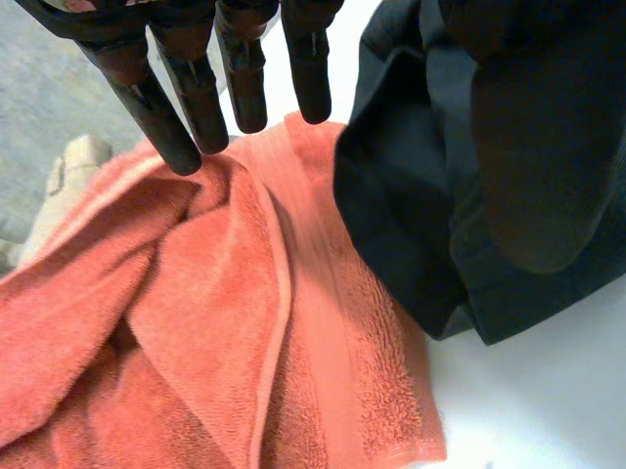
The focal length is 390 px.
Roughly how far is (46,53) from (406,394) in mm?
580

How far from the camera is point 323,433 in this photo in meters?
0.186

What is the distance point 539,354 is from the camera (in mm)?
148

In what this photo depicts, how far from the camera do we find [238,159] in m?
0.228

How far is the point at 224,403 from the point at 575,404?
0.163 m

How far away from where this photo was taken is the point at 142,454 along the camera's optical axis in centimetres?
22.2

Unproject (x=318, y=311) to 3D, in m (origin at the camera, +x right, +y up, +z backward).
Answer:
(0.003, -0.041, -0.216)

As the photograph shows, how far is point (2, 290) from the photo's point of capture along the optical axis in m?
0.256

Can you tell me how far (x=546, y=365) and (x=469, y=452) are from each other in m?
0.045

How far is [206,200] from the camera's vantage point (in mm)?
250

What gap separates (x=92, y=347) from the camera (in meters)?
0.247

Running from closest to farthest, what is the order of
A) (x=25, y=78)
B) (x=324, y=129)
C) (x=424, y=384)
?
(x=424, y=384) → (x=324, y=129) → (x=25, y=78)

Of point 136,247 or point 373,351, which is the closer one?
point 373,351

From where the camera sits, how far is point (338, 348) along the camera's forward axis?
19.6 cm

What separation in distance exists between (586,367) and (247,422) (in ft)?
0.502

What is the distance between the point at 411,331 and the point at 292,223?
0.105 m

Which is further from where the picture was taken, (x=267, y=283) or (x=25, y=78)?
(x=25, y=78)

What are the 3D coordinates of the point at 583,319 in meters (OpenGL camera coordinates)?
(0.102, -0.031, -0.144)

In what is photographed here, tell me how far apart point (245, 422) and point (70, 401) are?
139mm

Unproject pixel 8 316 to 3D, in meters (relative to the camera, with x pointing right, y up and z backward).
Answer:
(-0.207, -0.053, -0.258)

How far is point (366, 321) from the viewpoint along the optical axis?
0.191m

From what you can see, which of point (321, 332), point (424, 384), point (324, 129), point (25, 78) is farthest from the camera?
point (25, 78)

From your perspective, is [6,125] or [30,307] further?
[6,125]
